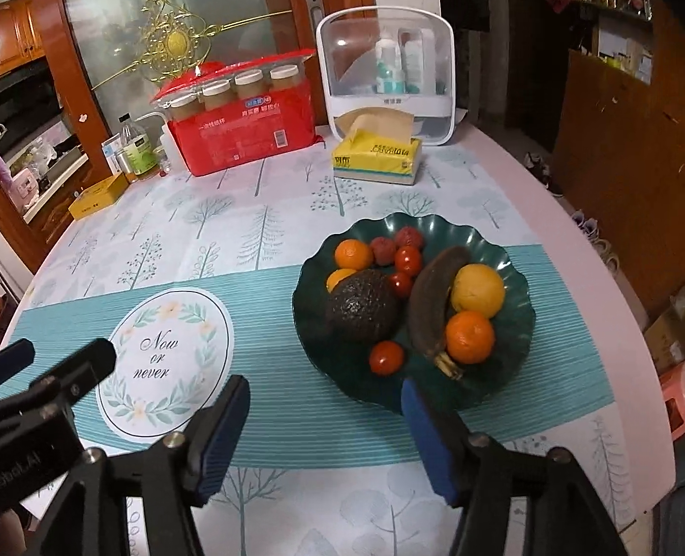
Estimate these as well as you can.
Prompt: Quick one: the spot at (265,442) or the tree-print tablecloth at (246,219), which is farther out from the camera?
Response: the tree-print tablecloth at (246,219)

Prompt: Quick one: the spot at (165,365) or the spot at (324,486), which is farther out from the camera?
Response: the spot at (165,365)

Prompt: Quick one: the spot at (510,377) or the spot at (98,397), which is farther out from the camera?
Response: the spot at (98,397)

Prompt: Quick one: the spot at (528,433) or the spot at (246,341), which is farther out from the camera?
Response: the spot at (246,341)

Prompt: Measure the tree-print tablecloth at (246,219) to the spot at (98,397), straight line.
Response: 33.4 cm

Prompt: Say how far the spot at (246,341) is from the spot at (510,377).
Response: 25.5 cm

